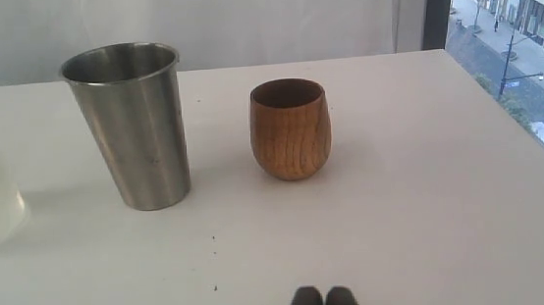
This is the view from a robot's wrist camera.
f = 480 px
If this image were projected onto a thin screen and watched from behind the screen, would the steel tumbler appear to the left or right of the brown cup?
right

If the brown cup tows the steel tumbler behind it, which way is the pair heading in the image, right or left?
right

